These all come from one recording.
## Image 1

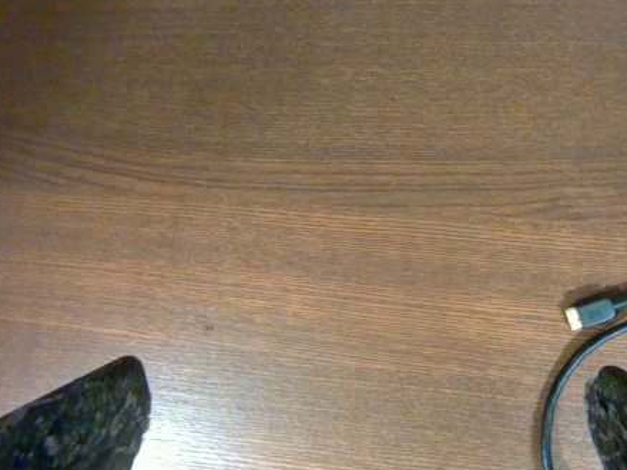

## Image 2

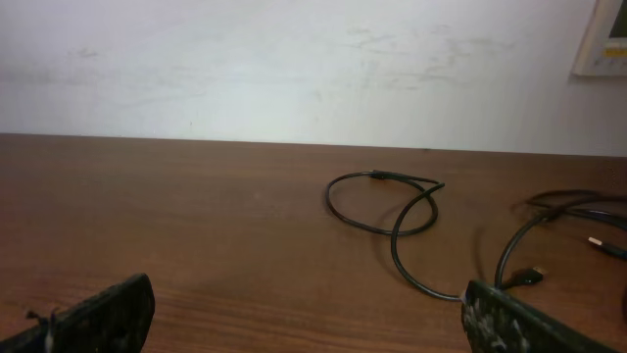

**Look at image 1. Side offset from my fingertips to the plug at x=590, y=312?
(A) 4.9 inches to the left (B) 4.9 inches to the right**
(B) 4.9 inches to the right

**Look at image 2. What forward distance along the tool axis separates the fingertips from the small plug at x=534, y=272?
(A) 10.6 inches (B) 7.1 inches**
(B) 7.1 inches

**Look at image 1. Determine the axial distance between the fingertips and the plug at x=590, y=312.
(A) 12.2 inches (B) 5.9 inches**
(B) 5.9 inches

